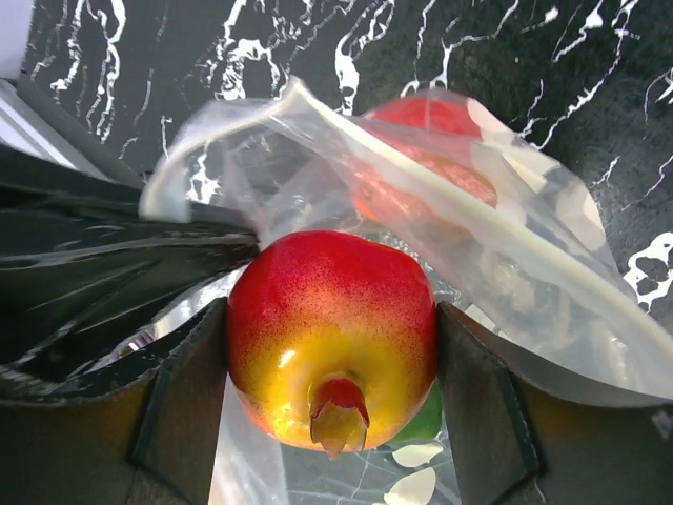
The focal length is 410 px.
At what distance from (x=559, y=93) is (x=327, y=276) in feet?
0.62

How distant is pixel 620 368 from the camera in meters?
0.23

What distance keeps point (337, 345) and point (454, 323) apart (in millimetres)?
36

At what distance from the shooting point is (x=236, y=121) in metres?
0.11

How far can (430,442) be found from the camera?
301 millimetres

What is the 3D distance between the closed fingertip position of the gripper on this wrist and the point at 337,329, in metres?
0.04

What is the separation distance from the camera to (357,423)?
104mm

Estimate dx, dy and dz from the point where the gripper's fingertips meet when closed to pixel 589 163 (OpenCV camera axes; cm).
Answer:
(13.9, -7.1, 7.6)

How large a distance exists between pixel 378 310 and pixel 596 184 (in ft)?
0.59

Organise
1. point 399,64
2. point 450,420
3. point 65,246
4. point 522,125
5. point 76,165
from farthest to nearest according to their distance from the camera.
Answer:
point 76,165, point 399,64, point 522,125, point 450,420, point 65,246

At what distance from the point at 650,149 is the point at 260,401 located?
230mm

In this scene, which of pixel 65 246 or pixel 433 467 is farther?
pixel 433 467

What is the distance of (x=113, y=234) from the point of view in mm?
111

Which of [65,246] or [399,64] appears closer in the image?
[65,246]

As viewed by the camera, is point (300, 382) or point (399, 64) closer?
point (300, 382)

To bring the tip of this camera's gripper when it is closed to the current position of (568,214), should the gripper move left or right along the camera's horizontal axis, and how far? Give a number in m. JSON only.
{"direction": "right", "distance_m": 0.128}

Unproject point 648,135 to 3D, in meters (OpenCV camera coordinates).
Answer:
(0.160, -0.063, 0.212)

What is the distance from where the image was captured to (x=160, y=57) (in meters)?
0.34

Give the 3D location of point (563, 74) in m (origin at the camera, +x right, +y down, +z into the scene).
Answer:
(0.121, -0.100, 0.222)

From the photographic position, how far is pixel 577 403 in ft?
0.20

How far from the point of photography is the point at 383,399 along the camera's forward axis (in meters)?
0.12

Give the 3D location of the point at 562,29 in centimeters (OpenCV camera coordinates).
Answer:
(11.9, -12.2, 21.8)

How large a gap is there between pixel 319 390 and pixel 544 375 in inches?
2.20

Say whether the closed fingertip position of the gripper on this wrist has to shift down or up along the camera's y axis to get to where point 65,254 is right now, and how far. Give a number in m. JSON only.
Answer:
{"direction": "up", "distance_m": 0.020}

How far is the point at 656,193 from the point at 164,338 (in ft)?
0.81

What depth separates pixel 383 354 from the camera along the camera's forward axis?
0.380ft

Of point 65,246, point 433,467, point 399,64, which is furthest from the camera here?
point 433,467
